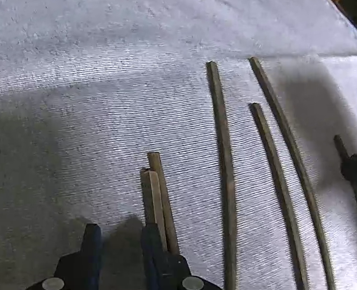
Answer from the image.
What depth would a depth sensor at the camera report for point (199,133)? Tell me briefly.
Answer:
The photo places point (199,133) at a depth of 15.7 cm.
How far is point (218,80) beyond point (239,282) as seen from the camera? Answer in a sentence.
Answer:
The depth gap between point (239,282) and the farther point (218,80) is 5.3 cm.
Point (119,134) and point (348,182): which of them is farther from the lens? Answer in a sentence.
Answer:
Measured from the camera, the farther of point (119,134) and point (348,182) is point (348,182).
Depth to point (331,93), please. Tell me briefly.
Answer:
The distance from the camera to point (331,93) is 23.8 cm.
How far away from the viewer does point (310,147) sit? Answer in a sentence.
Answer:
From the viewpoint of this photo, point (310,147) is 19.0 cm away.
